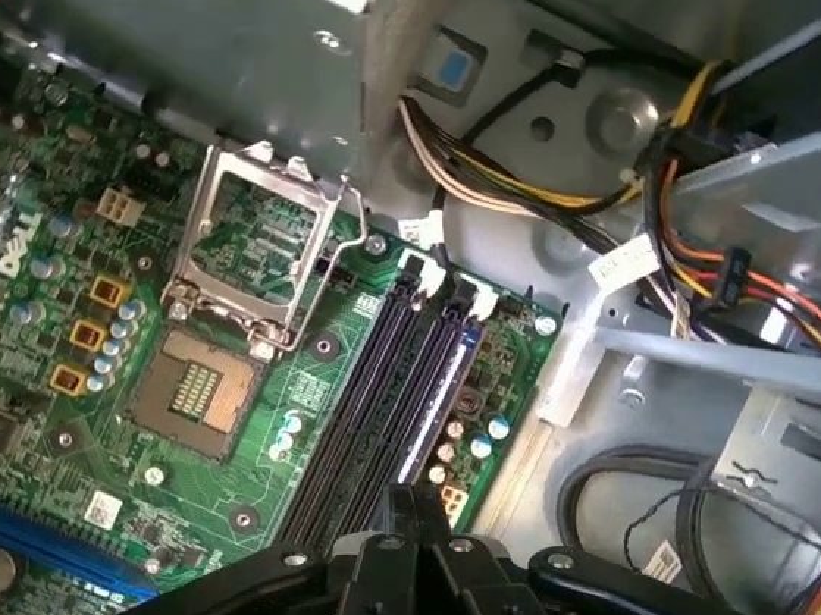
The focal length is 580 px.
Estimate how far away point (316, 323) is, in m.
0.22
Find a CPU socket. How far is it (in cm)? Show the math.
Position in the image: (203, 389)
Edges: (147, 371), (246, 416)
Size in pixels = √((246 - 147)² + (416 - 371)²) = 109 px
Real size ≈ 4.1 cm
Depth = focal length · real size / size in pixels = 580 · 4.1 / 109 = 21.8 cm
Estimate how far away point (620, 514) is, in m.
0.24
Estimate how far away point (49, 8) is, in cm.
15.6
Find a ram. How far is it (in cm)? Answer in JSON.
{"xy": [441, 389], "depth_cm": 20.4}
